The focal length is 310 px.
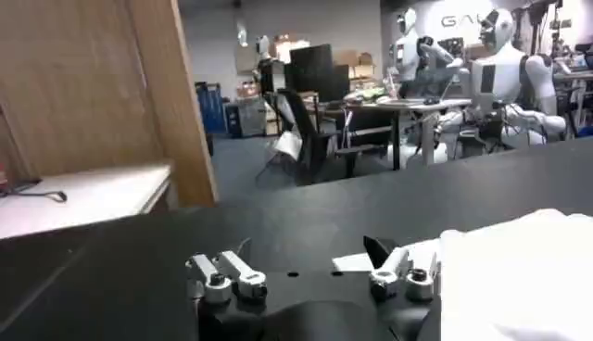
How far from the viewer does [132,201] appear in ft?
2.37

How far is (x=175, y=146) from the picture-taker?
1172 mm

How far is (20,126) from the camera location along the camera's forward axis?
117.5 centimetres

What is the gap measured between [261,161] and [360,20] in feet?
12.17

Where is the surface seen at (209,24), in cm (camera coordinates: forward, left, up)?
(616.5, 171.1, 296.0)

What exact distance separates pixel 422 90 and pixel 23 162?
2.12 metres

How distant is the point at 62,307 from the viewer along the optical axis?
35.0 centimetres

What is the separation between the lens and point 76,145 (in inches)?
48.57

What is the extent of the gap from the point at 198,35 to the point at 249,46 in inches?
41.85

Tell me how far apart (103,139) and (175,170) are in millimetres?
358

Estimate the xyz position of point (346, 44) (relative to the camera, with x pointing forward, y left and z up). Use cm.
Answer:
(605.8, -103.1, 251.6)

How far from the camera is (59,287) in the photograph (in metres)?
0.39

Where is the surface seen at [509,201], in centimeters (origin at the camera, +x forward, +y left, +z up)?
(45.8, -32.5, -4.7)

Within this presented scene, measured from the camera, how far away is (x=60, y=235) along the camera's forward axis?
0.55 meters

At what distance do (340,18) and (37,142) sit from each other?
587.2cm

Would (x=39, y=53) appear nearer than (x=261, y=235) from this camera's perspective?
No

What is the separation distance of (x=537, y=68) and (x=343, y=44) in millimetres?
4795

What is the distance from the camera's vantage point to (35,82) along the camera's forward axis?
3.773 ft

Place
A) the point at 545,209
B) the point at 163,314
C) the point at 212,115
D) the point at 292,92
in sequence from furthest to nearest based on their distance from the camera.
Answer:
1. the point at 212,115
2. the point at 292,92
3. the point at 545,209
4. the point at 163,314

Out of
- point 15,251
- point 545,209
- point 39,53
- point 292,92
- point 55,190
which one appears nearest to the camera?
point 545,209

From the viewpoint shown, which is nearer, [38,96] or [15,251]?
[15,251]

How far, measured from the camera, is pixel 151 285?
37.1 cm

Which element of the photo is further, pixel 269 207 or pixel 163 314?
pixel 269 207
